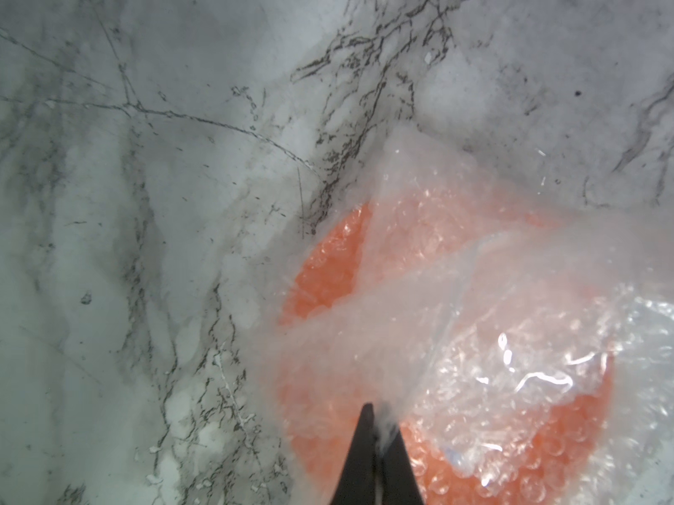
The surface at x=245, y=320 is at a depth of 15 cm.
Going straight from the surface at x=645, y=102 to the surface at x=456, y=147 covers 8 cm.
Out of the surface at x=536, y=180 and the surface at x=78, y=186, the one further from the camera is the surface at x=78, y=186.
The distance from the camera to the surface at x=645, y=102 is 11 cm.
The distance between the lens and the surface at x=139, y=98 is 14 cm.
